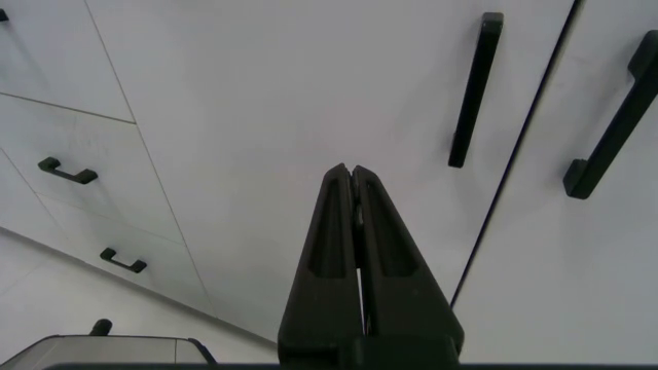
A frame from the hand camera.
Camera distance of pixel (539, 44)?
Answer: 19.5 centimeters from the camera.
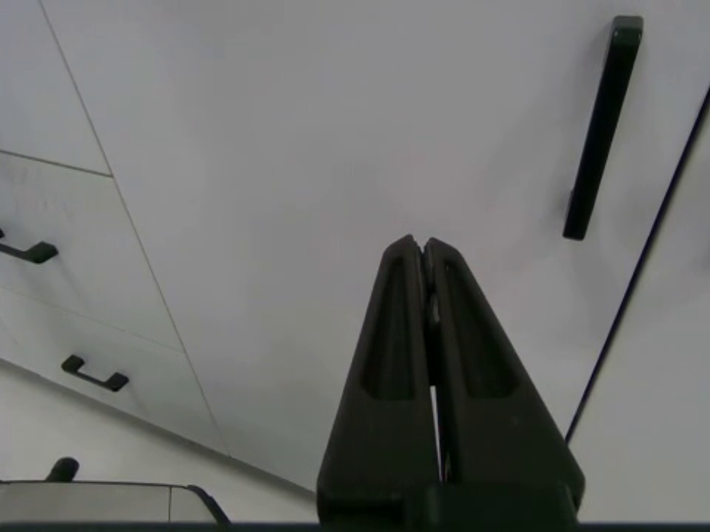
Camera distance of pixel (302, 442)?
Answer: 56.8 centimeters from the camera.
